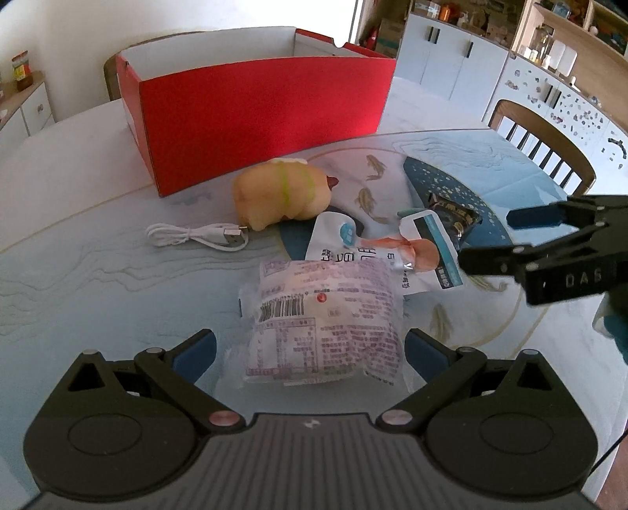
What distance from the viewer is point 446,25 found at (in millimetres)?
1552

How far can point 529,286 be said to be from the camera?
0.116m

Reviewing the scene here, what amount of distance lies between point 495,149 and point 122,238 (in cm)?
56.5

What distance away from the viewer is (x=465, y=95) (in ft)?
5.794

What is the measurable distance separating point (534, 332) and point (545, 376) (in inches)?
7.26

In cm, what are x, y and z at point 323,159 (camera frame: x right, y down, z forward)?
(1.3, -10.7, 29.8)

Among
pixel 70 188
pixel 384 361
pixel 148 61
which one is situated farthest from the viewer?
pixel 148 61

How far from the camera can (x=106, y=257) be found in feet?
0.612

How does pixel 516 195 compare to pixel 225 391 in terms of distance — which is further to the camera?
pixel 516 195

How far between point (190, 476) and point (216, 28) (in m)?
1.232

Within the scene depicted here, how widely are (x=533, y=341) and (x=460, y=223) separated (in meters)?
0.121

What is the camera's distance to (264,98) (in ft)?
0.729

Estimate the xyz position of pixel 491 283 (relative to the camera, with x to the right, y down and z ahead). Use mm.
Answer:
(157, 19, 222)

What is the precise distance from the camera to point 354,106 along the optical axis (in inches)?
11.67

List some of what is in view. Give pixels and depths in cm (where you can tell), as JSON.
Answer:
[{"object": "red box", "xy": [259, 114], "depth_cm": 23.3}, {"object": "clear bread packet", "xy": [320, 318]}]

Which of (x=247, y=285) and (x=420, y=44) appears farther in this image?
(x=420, y=44)

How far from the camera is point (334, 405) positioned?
0.488 feet

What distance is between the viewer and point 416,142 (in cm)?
36.7
